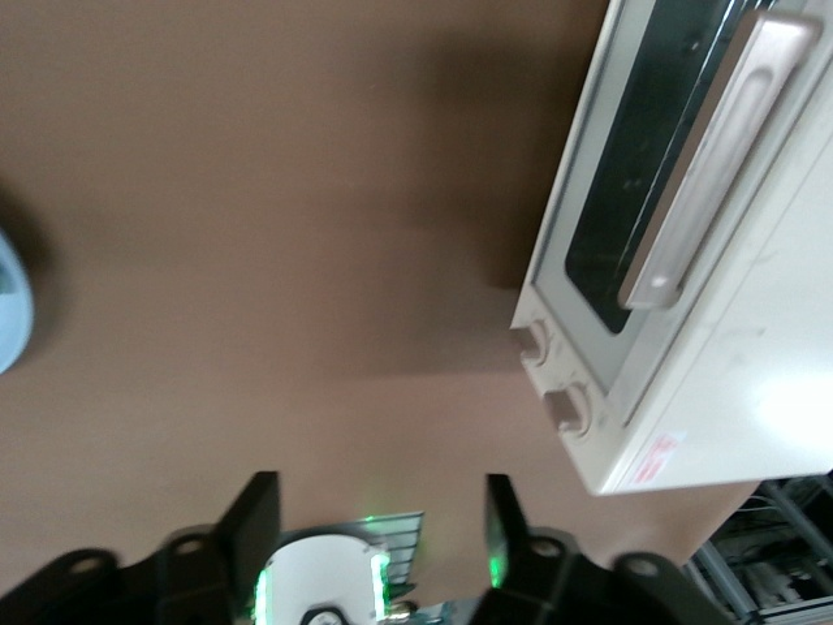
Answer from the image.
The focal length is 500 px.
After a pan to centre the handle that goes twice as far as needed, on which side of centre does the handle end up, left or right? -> Left
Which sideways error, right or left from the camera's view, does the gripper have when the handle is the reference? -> Left
